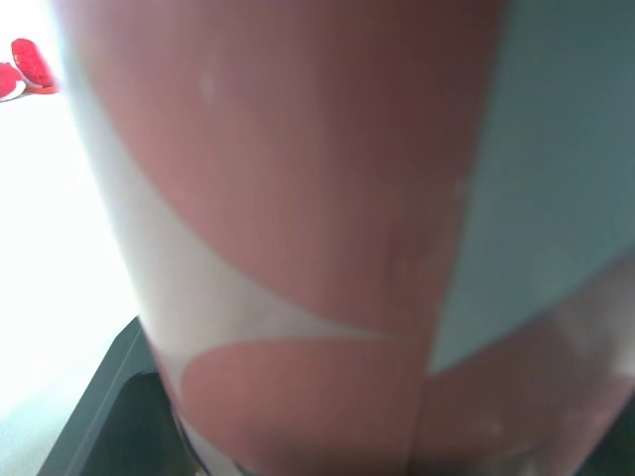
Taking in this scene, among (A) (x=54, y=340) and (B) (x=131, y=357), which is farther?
(A) (x=54, y=340)

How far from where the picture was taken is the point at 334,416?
0.06m

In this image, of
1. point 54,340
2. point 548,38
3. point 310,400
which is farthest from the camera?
point 54,340

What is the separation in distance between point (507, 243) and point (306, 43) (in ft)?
0.11

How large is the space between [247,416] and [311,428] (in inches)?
0.43

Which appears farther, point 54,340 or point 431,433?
point 54,340

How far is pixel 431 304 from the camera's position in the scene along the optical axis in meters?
0.05

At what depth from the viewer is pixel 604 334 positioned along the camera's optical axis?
0.184 feet

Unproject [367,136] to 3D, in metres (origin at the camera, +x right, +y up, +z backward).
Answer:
(0.006, 0.012, -0.045)

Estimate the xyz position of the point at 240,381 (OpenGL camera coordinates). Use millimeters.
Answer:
(-12, -23, -63)

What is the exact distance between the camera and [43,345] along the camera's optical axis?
0.12m

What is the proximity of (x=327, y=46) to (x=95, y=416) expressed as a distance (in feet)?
0.20

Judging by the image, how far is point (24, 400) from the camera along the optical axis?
107 millimetres

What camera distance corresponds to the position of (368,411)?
0.06 metres

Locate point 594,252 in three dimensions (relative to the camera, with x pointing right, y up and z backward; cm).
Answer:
(3.6, -0.2, -5.1)

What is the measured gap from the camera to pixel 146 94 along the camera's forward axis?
4.5 centimetres

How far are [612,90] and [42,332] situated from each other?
15.9cm

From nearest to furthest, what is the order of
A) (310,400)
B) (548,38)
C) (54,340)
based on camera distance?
(548,38), (310,400), (54,340)

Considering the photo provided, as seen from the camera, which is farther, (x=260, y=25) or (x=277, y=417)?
(x=277, y=417)

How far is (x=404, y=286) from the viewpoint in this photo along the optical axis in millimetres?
52

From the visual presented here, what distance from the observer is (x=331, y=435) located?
6.2 cm

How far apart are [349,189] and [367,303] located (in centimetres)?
1.6
